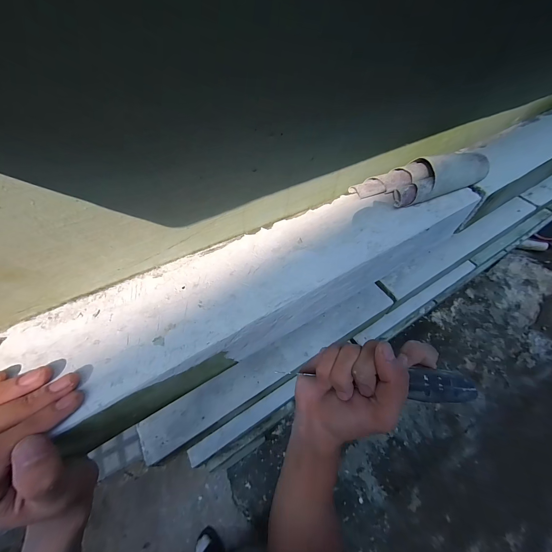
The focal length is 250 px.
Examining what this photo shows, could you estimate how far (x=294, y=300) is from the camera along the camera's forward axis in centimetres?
23.0

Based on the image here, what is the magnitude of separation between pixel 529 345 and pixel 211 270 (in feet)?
7.38

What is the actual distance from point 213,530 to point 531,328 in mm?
2221

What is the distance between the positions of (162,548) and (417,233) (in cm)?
159.4

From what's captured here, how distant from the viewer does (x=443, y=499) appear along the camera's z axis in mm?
1184

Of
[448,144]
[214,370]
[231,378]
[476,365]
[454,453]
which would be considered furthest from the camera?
[476,365]

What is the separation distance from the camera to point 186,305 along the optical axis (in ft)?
0.72

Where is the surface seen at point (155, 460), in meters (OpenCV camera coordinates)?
(-0.179, 0.274, 0.377)

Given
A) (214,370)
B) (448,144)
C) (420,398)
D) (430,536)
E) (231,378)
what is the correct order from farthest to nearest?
(430,536) > (231,378) > (448,144) > (214,370) > (420,398)

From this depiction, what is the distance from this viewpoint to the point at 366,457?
50.37 inches

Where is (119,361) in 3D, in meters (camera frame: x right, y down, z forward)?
(-0.118, 0.065, 0.190)

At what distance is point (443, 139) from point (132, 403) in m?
0.46

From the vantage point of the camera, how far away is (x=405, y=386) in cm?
19.4

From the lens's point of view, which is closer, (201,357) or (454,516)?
(201,357)

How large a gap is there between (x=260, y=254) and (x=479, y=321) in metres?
2.06

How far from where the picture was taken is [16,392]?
0.17m

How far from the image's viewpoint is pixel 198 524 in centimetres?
112.9

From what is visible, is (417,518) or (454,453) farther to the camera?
(454,453)

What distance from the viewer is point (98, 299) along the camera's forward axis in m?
0.22

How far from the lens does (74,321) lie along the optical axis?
8.09 inches

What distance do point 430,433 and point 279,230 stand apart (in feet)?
5.35

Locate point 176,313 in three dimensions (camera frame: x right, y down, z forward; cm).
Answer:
(-8.4, 3.2, 21.4)

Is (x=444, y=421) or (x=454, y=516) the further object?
(x=444, y=421)
